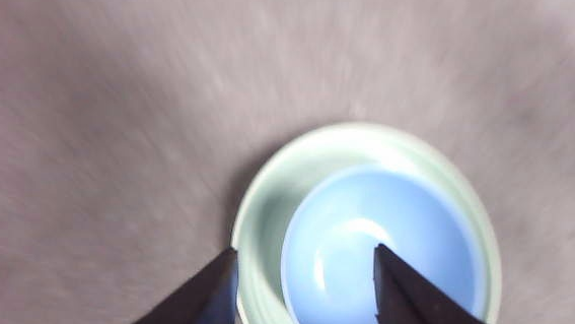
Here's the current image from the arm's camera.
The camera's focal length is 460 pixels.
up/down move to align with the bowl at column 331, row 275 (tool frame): down: 13.4 cm
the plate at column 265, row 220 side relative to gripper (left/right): left
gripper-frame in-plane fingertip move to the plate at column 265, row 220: left: 3.2 cm, down: 9.3 cm
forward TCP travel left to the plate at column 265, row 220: 18.7 cm
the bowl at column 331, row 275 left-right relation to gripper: right
